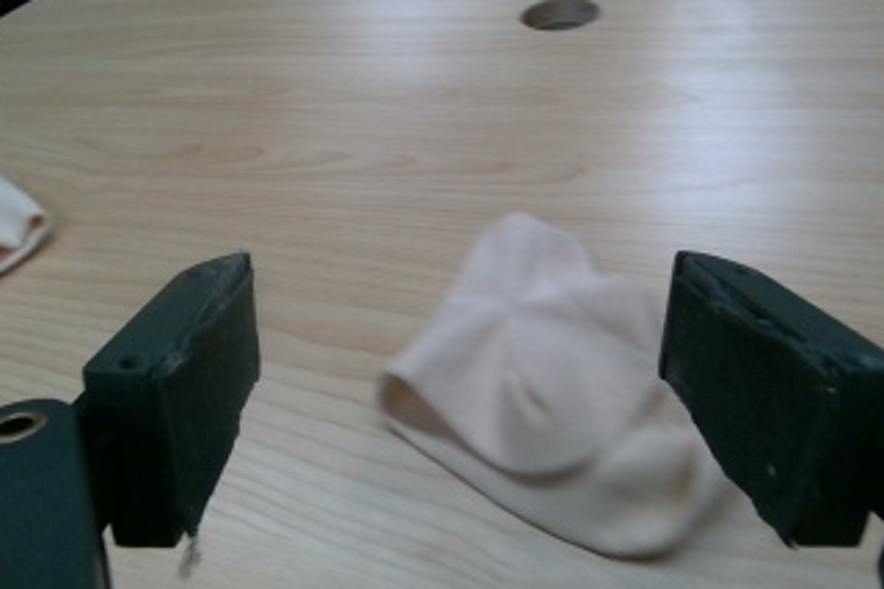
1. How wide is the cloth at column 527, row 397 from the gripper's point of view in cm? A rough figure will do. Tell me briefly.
About 10 centimetres across.
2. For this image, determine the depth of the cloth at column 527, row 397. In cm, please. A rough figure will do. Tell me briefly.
I'd say 17 centimetres.
